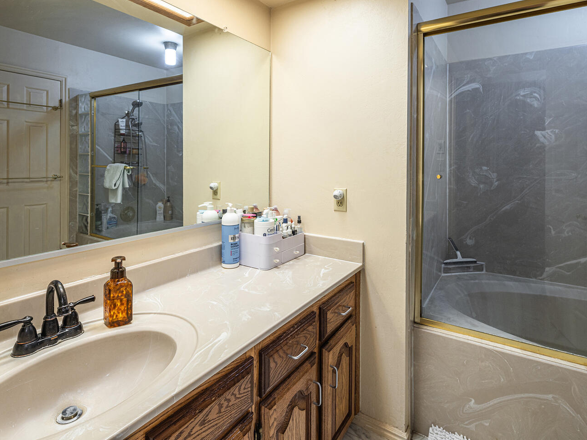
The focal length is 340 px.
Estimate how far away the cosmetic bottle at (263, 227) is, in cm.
153.0
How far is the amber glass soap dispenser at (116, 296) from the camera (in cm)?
98.5
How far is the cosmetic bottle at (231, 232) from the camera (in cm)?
153.3
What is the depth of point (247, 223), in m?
1.589
